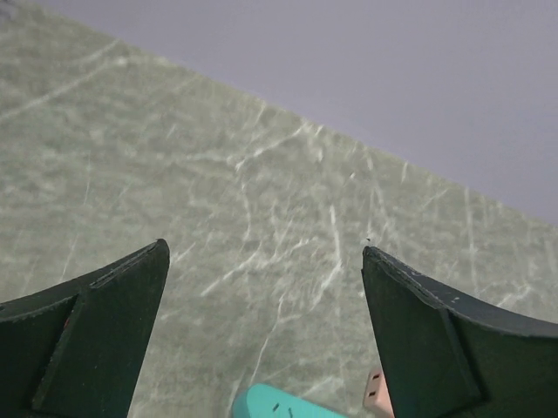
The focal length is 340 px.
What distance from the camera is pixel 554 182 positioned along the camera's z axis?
653mm

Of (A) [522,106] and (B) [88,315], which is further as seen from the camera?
(A) [522,106]

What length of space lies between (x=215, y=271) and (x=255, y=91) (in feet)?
1.031

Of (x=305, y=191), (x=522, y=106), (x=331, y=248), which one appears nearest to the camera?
(x=331, y=248)

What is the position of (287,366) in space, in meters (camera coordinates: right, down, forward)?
(0.009, 0.151, 0.331)

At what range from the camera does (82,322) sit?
0.278 feet

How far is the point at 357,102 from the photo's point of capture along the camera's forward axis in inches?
21.39

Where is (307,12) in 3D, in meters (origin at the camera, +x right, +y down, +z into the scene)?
(0.039, -0.261, 0.445)

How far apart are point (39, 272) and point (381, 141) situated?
1.727 ft

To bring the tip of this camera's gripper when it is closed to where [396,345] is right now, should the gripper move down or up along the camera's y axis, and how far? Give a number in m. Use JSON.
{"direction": "down", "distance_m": 0.024}

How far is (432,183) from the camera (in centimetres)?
62.5

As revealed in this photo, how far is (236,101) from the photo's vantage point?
0.517 m

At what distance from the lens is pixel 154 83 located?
1.527 feet

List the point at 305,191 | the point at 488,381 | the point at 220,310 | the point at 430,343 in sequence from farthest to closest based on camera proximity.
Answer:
the point at 305,191, the point at 220,310, the point at 430,343, the point at 488,381

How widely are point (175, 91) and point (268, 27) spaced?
0.155 meters

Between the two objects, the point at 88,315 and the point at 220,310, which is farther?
the point at 220,310

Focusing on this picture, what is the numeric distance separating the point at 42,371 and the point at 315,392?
0.306m

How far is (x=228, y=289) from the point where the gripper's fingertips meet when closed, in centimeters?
21.4

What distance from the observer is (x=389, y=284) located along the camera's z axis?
113mm

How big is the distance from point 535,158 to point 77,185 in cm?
72.1

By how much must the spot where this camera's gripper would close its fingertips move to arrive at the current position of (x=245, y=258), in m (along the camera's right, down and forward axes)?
(-0.030, 0.034, 0.228)

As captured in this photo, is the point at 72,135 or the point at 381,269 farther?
the point at 72,135

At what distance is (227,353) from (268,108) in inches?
14.67

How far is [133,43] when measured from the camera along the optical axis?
0.490 metres

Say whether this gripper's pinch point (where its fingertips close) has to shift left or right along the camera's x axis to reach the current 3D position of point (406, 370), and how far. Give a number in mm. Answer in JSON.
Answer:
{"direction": "right", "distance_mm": 43}

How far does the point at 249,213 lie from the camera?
41.3 cm

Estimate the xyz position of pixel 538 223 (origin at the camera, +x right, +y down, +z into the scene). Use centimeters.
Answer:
(55.6, 2.6, 72.0)
